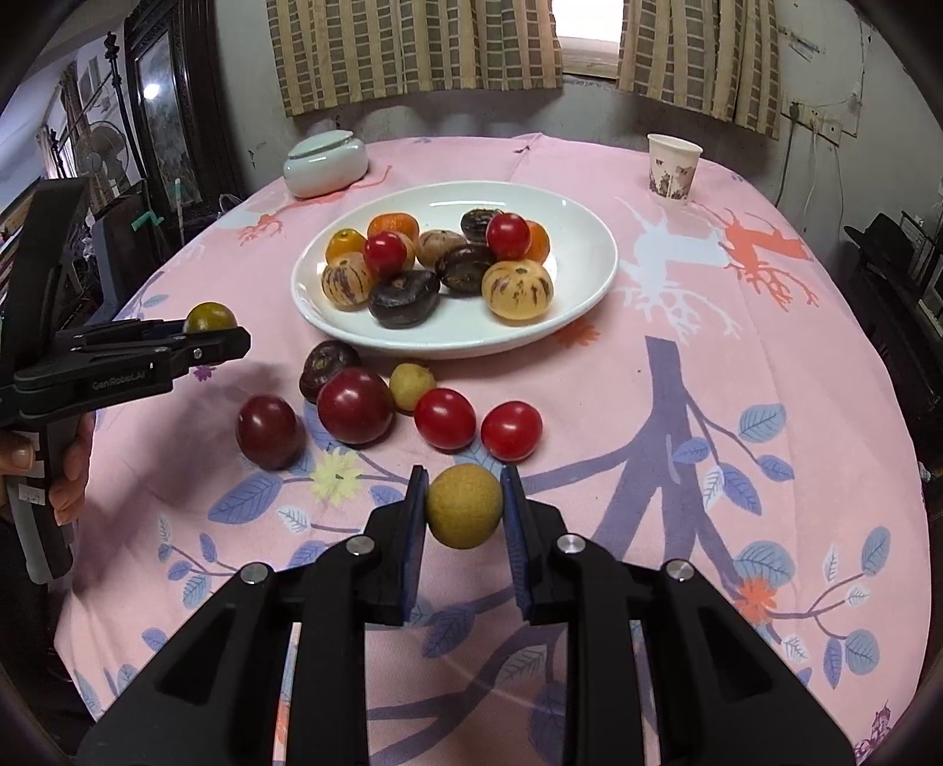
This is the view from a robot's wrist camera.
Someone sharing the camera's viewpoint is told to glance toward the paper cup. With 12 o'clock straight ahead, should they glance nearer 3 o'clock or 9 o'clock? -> 3 o'clock
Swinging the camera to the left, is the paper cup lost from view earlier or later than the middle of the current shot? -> earlier
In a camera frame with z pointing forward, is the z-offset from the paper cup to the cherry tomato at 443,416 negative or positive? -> negative
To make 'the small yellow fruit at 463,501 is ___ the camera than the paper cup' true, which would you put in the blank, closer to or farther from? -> closer to
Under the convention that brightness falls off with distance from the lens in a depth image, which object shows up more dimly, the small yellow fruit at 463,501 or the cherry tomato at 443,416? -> the cherry tomato
